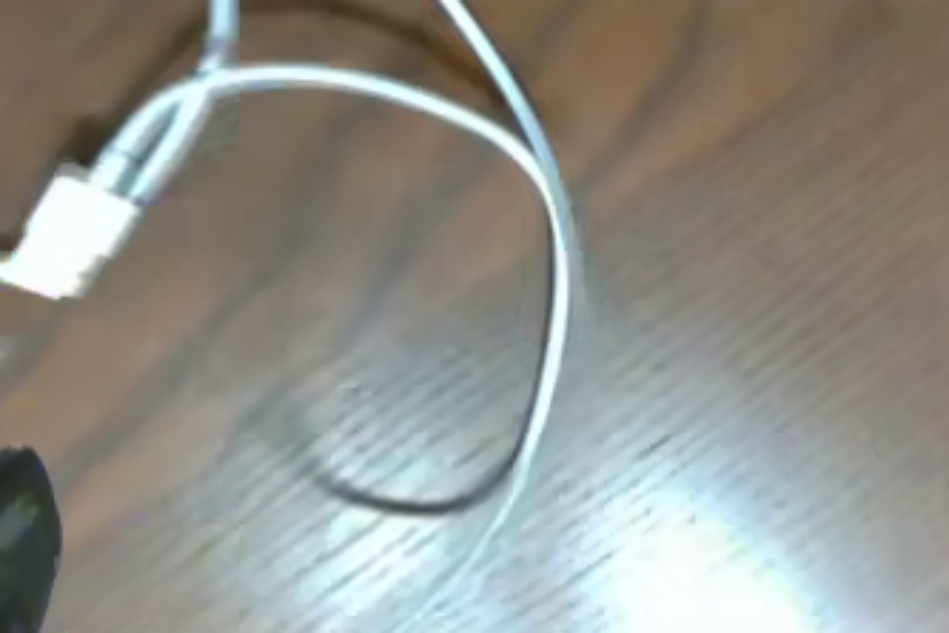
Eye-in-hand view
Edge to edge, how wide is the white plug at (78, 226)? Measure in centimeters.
1.5
